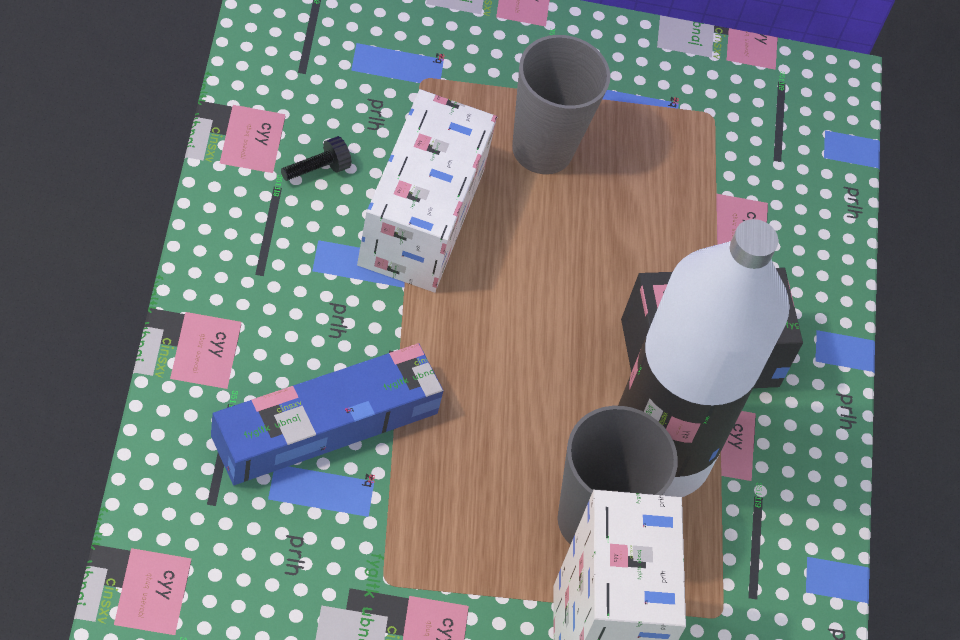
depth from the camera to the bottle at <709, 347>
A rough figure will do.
1.5 meters
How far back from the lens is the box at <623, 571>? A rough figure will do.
1.5 meters
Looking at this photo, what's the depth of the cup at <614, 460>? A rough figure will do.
1.7 meters
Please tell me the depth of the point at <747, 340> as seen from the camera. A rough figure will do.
1.5 meters
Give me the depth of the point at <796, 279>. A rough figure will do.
1.8 meters
